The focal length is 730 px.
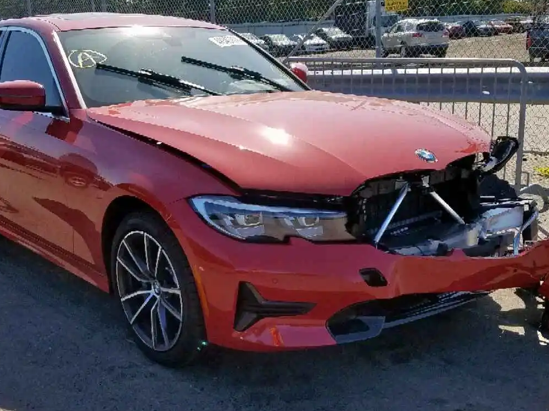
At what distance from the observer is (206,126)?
11.5 feet

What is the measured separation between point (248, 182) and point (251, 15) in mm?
8127

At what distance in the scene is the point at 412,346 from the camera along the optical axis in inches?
147

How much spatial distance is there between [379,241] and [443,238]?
1.42 ft

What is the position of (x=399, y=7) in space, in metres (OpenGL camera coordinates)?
(1.43, 2.25, -8.36)

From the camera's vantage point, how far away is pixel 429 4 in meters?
8.38

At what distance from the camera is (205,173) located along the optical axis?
10.3 feet

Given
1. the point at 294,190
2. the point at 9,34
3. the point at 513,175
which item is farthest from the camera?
the point at 513,175

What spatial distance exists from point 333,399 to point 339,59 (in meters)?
4.65

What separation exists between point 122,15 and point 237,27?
5.95 meters

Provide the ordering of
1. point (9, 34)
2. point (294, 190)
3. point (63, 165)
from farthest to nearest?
point (9, 34), point (63, 165), point (294, 190)

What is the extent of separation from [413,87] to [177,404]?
16.7ft

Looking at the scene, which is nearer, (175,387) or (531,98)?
(175,387)

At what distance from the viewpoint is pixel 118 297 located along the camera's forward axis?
387cm

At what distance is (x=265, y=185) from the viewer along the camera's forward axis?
3041 millimetres

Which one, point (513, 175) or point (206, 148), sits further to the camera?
point (513, 175)

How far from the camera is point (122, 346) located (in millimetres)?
3859

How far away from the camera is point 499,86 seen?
688 centimetres

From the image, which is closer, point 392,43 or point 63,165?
point 63,165

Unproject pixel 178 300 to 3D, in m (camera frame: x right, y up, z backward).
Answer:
(-0.45, -0.44, -3.38)

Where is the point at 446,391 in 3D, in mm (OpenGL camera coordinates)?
(776, -841, -3274)

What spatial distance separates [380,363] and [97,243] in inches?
62.2

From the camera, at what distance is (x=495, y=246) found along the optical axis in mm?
3592
